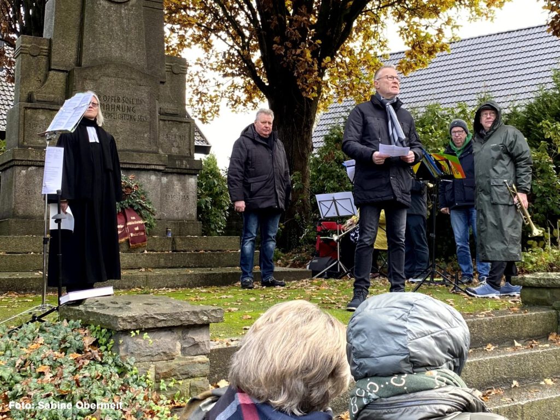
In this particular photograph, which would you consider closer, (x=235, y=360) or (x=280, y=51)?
(x=235, y=360)

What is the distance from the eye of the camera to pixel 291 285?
9266 millimetres

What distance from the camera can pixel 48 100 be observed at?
33.7 feet

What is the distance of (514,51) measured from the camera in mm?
23453

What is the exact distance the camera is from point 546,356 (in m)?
5.58

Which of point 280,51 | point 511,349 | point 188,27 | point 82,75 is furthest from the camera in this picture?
point 188,27

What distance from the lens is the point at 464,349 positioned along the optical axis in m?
1.94

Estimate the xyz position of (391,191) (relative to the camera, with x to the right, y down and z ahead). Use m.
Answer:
(1.02, -0.17, 6.15)

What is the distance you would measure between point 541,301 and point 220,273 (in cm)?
431

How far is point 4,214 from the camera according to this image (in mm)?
9977

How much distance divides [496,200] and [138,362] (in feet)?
16.5

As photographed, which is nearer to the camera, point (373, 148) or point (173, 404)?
point (173, 404)

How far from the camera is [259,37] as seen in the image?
1505cm

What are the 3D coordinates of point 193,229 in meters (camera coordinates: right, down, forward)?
(-1.40, 0.32, 10.84)

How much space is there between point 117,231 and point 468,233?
202 inches

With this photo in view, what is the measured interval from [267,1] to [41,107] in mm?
6535

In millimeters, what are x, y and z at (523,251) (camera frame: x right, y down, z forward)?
(4123, 700, 11422)

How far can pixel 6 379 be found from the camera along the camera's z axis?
12.5 ft

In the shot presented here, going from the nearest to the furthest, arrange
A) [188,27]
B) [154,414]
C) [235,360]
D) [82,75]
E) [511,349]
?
[235,360] < [154,414] < [511,349] < [82,75] < [188,27]

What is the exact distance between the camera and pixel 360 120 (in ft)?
21.1

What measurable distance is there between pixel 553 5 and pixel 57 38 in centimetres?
784

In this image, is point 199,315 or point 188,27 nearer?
point 199,315

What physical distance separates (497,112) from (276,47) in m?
7.38
